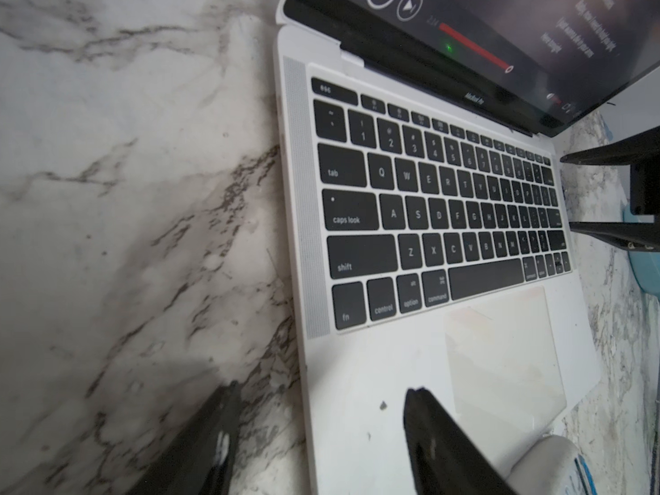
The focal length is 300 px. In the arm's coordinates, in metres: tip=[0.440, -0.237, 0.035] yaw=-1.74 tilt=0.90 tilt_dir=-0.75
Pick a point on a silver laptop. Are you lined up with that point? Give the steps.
Silver laptop: pixel (442, 61)
Spot straight below the gripper: (288, 388)
Gap right in the image ~ 0.069 m
Gap up in the image ~ 0.146 m
Image right, in the arm's axes = (cos(yaw), sin(yaw)) = (cos(-1.74), sin(-1.74)) = (-0.168, -0.986)
Image up, in the arm's axes = (-sin(yaw), cos(yaw)) = (0.986, -0.168)
Move = gap right * image right + gap up * image up = 0.069 * (-0.168, -0.986) + 0.146 * (0.986, -0.168) = (0.132, -0.093) m
New position = tip + move = (0.440, -0.237) + (0.132, -0.093) = (0.572, -0.330) m
Distance to move = sqrt(0.132**2 + (-0.093)**2) = 0.161 m
Lined up (within 0.02 m)? 0.161 >= 0.02, so no
